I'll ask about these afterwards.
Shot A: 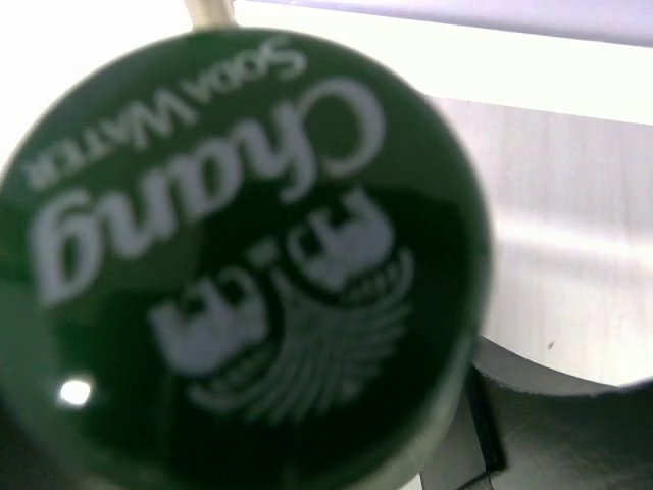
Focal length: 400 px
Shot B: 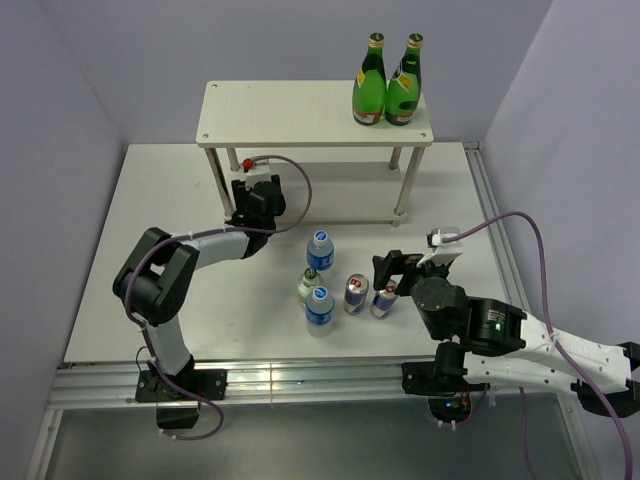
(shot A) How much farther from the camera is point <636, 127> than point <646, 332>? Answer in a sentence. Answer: The distance from the camera to point <636, 127> exceeds that to point <646, 332> by 1.6 inches.
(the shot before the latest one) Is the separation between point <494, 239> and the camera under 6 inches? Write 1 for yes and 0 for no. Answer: 0
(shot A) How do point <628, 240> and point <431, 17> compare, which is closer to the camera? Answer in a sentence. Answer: Comparing how far point <628, 240> and point <431, 17> are from the camera, the nearer is point <628, 240>.
